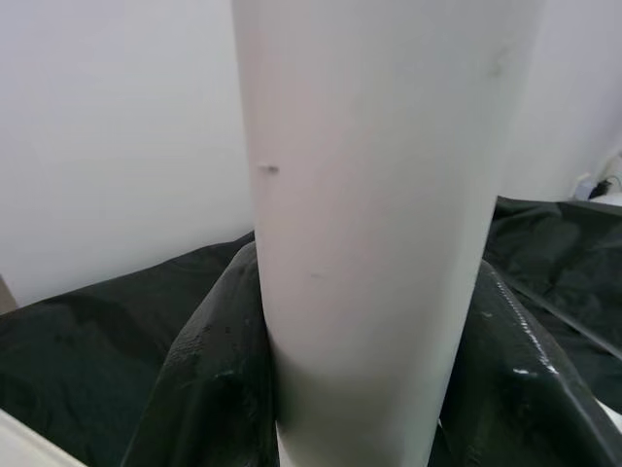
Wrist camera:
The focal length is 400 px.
Judging by depth only, is point <72, 378> nearer to the viewer than point <318, 380>?
Options: Yes | No
No
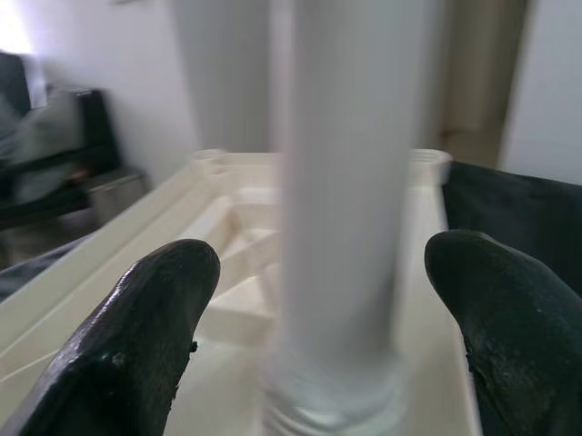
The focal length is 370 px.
Judging by depth only, is point <540, 400> nearer to the viewer than point <367, 247>?
Options: Yes | No
Yes
